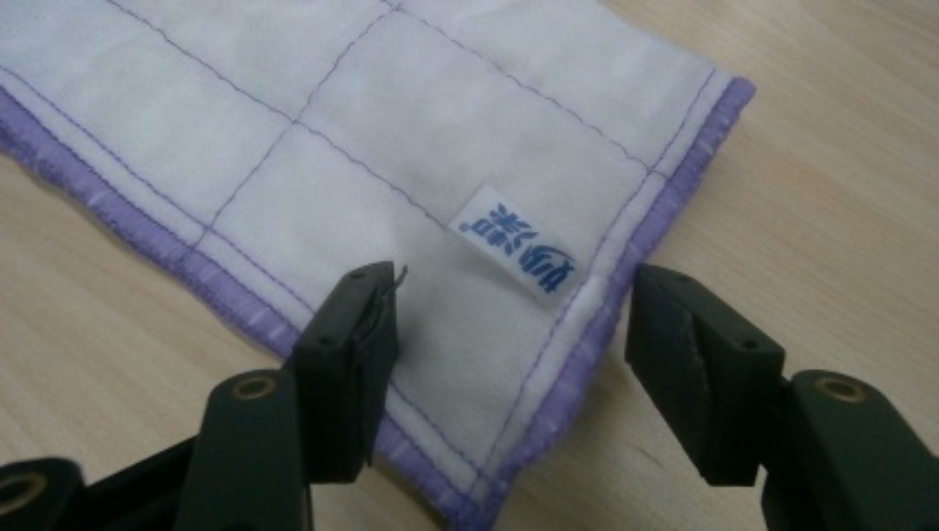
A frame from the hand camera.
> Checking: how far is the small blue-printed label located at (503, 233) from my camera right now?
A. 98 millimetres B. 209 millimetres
A.
